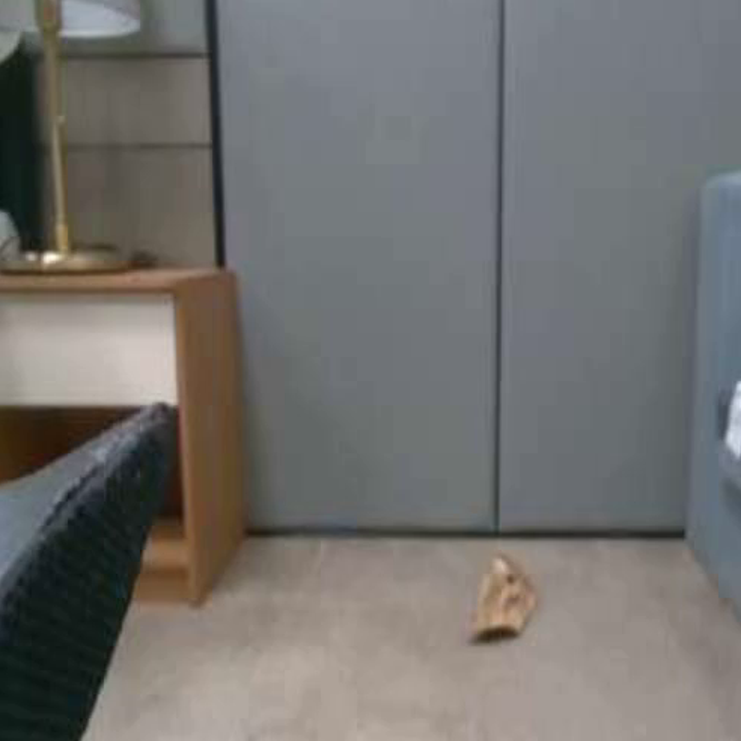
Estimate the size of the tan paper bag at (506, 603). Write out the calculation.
Physical size: about 13.5 cm
Edges: (499, 639), (514, 565)
Apparent size = sqrt((514 - 499)^2 + (639 - 565)^2) = 76 px
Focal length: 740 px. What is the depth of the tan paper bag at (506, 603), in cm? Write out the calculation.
Distance = focal length * physical size / apparent size = 740 * 13.5 / 76 = 131.4 cm
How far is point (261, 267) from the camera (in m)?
1.50
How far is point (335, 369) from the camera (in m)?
1.53
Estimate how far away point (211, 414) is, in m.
1.34
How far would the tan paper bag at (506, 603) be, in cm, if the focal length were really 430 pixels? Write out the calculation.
Distance = focal length * physical size / apparent size = 430 * 13.5 / 76 = 76.4 cm
